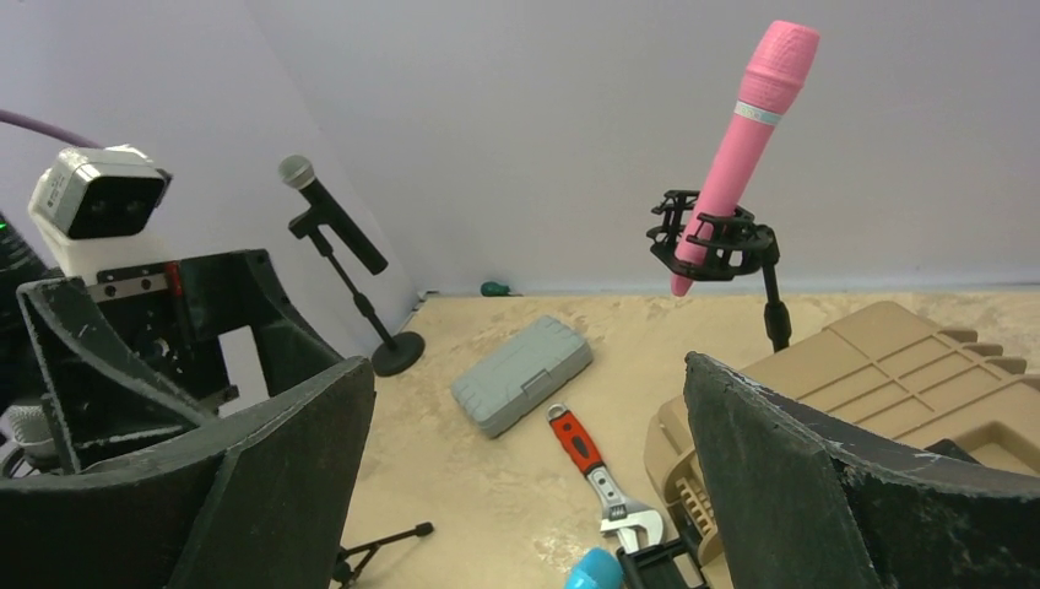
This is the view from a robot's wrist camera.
> What would a ruler say the grey case is, lengthwise? (Unit: m) Answer in a sentence.
The actual length of the grey case is close to 0.194 meters.
